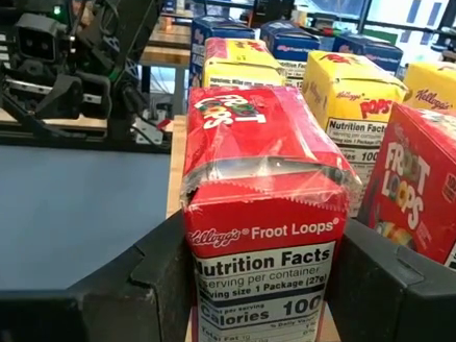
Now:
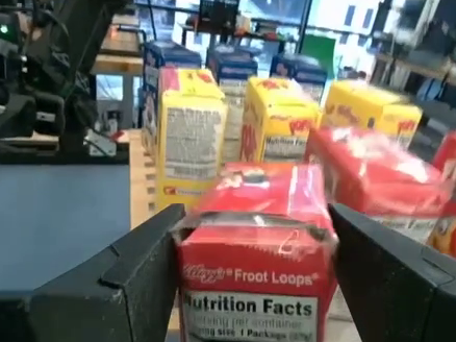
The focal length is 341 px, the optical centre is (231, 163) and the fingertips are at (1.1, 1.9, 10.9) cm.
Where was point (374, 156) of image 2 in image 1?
out of view
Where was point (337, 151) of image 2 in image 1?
[432, 131]
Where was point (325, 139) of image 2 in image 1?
[413, 116]
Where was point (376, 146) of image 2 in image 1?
out of view
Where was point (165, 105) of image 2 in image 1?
[208, 75]
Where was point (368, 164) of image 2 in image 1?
out of view
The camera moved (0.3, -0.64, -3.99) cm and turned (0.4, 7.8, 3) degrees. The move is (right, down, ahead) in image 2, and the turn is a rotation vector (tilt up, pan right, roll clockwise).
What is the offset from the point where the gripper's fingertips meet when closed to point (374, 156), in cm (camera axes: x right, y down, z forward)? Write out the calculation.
Same point in image 1: out of view, so can't triangulate
Depth ≈ 16.3 cm
Right of the camera = (x - centre x) * depth / focal length = (374 - 231) * 16.3 / 341 = 6.8 cm
Down from the camera = (y - centre y) * depth / focal length = (156 - 163) * 16.3 / 341 = -0.3 cm
From the fingertips = (right, down, depth) - fingertips = (6.8, -0.3, 16.3) - (1.1, 1.9, 10.9) = (5.7, -2.2, 5.4) cm
Would closing now pinch that exact spot? no
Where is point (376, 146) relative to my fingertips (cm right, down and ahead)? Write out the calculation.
Same point in image 1: out of view, so can't triangulate
Depth ≈ 17.4 cm
Right of the camera = (x - centre x) * depth / focal length = (376 - 231) * 17.4 / 341 = 7.4 cm
Down from the camera = (y - centre y) * depth / focal length = (146 - 163) * 17.4 / 341 = -0.9 cm
From the fingertips = (right, down, depth) - fingertips = (7.4, -0.9, 17.4) - (1.1, 1.9, 10.9) = (6.3, -2.8, 6.5) cm
Would closing now pinch that exact spot? no
